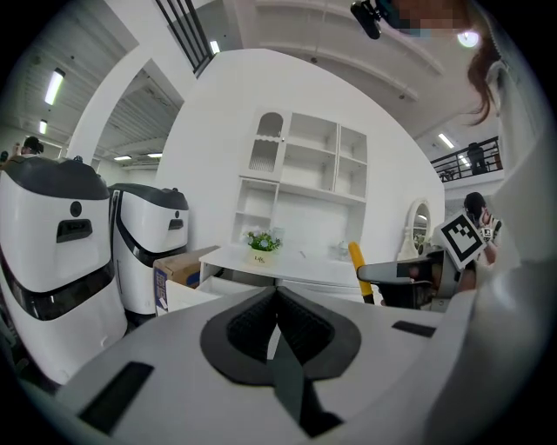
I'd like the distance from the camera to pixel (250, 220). Approx. 1139 mm
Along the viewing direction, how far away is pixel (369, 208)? Approx. 1112 mm
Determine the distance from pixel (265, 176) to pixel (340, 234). Approx. 833 mm
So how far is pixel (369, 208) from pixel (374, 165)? Approx. 464 mm
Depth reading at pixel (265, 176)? Approx. 877 mm
